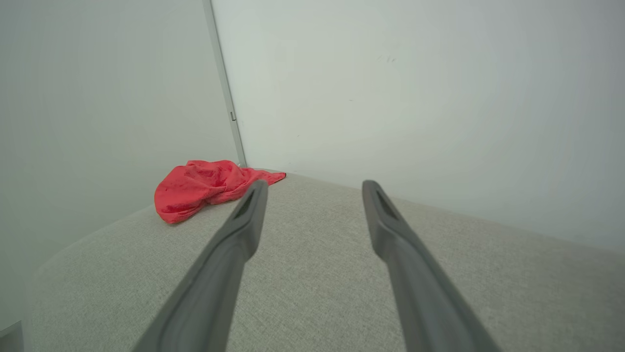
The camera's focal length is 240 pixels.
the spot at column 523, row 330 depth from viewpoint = 0.20 meters
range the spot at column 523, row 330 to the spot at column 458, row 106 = 0.43 meters
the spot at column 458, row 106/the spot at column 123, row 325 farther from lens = the spot at column 458, row 106
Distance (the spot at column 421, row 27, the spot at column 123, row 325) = 0.70 meters
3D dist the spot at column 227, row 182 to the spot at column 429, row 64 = 0.50 meters
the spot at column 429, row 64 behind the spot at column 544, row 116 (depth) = 0.09 meters
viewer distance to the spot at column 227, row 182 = 0.49 meters
